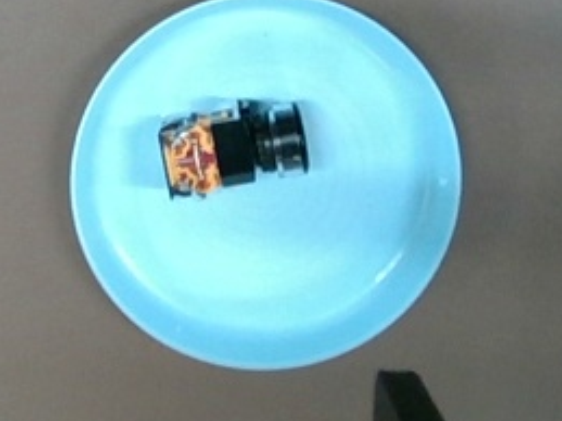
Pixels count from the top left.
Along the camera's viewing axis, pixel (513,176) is 17.3 inches out.
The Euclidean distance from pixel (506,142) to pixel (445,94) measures 1.6 inches.
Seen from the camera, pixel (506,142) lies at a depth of 17.1 inches.
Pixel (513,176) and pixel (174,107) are 6.8 inches apart.
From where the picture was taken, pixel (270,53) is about 15.8 inches away.
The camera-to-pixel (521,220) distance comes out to 17.6 inches.
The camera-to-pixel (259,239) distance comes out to 16.9 inches.
